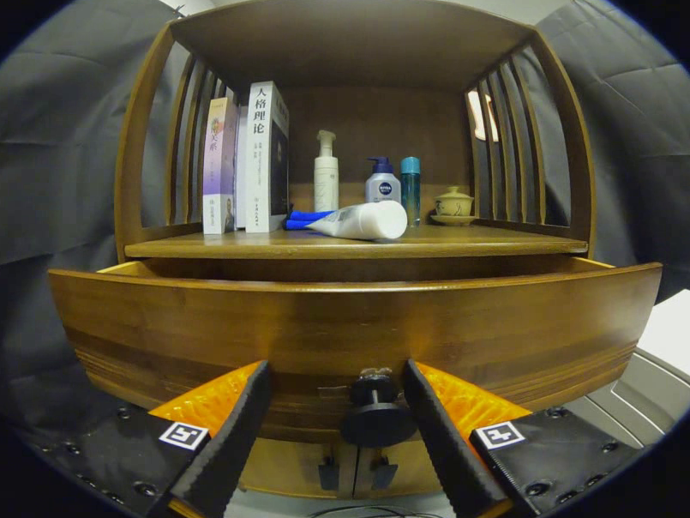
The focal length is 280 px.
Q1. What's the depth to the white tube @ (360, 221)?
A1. ~260 mm

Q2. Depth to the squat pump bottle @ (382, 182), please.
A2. ~458 mm

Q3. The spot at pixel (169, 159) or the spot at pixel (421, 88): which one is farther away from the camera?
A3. the spot at pixel (421, 88)

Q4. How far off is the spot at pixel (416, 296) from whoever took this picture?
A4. ~135 mm

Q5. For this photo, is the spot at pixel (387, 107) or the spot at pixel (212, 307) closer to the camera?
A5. the spot at pixel (212, 307)

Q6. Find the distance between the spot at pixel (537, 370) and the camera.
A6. ~148 mm

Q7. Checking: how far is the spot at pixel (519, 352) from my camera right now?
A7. ~144 mm

